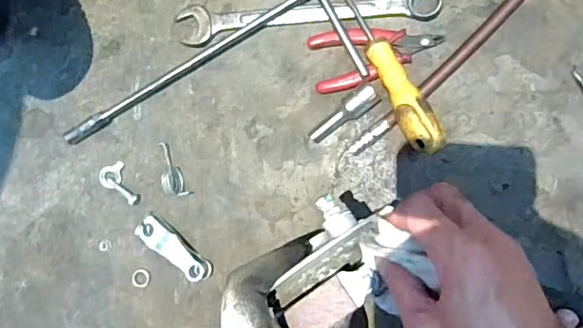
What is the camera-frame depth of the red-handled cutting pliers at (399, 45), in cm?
46.4
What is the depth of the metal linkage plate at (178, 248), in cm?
49.6
